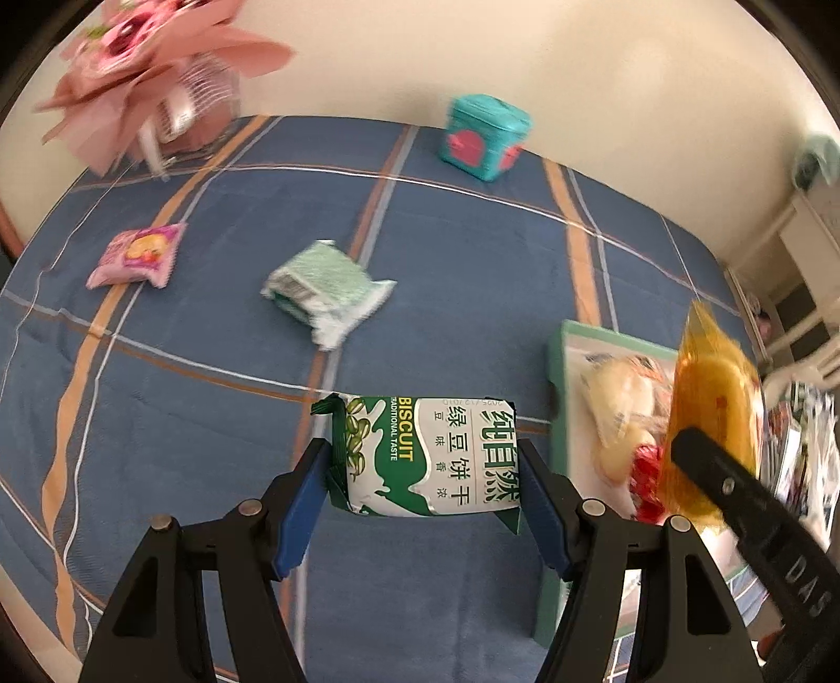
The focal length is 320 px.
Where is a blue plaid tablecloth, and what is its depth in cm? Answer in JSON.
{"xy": [210, 421], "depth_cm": 17.6}
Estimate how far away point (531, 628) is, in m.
0.15
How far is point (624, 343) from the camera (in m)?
0.23
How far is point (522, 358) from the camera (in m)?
0.23
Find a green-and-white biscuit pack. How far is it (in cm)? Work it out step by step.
Pixel: (428, 455)
Edges: (413, 517), (418, 398)
Size in pixels = sqrt((418 - 413)^2 + (517 - 398)^2) = 119 px
Real size: about 4.0 cm
Distance from the camera = focal length * real size / size in pixels = 320 * 4.0 / 119 = 10.8 cm
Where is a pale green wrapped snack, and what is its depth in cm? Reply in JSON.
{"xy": [326, 289], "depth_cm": 19.9}
